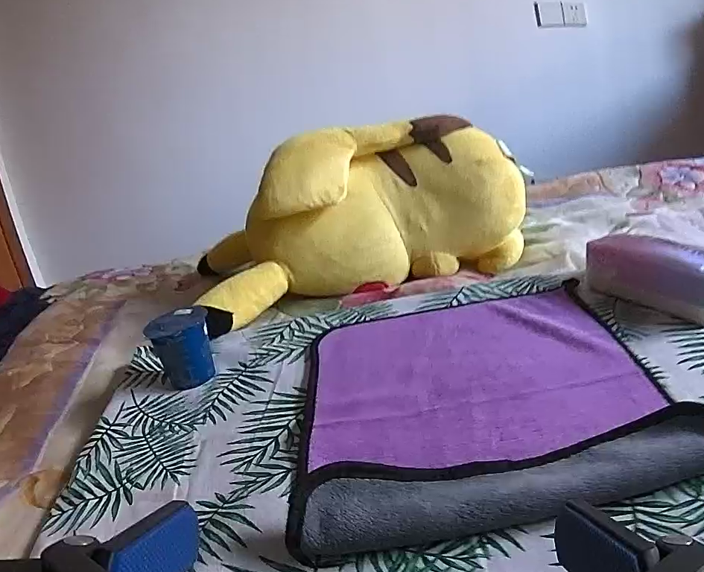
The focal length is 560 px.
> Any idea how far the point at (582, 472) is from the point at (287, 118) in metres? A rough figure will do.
1.6 meters
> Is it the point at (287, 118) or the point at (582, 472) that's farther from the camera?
The point at (287, 118)
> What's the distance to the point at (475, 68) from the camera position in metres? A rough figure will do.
1.7 meters
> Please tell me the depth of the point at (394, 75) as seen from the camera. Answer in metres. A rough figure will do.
1.7 meters
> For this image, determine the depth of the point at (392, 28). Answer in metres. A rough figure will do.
1.6 meters
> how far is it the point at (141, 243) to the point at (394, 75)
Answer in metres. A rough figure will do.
1.0 meters
